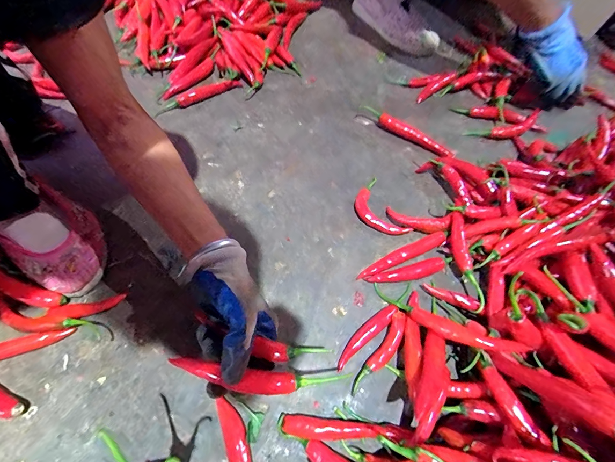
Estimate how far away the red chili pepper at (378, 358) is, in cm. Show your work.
Edges: (403, 312), (353, 396)
Actual size: about 11.1 cm
Size in the image = sqrt((403 - 353)^2 + (396 - 312)^2) = 98 px
Focal length: about 300 px
Distance = focal length * actual size / size in the image = 300 * 11.1 / 98 = 34.0 cm
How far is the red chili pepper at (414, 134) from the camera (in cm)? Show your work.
Edges: (363, 108), (454, 153)
Actual size: about 17.3 cm
Size in the image = sqrt((454 - 363)^2 + (153 - 108)^2) = 102 px
Distance = focal length * actual size / size in the image = 300 * 17.3 / 102 = 50.9 cm
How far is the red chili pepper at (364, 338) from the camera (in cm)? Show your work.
Edges: (337, 365), (397, 307)
Actual size: about 10.0 cm
Size in the image = sqrt((397 - 337)^2 + (365 - 307)^2) = 83 px
Distance = focal length * actual size / size in the image = 300 * 10.0 / 83 = 36.1 cm
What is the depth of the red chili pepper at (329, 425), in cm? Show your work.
Edges: (280, 421), (379, 433)
Actual size: about 10.3 cm
Size in the image = sqrt((379 - 280)^2 + (433 - 421)^2) = 100 px
Distance = focal length * actual size / size in the image = 300 * 10.3 / 100 = 30.9 cm
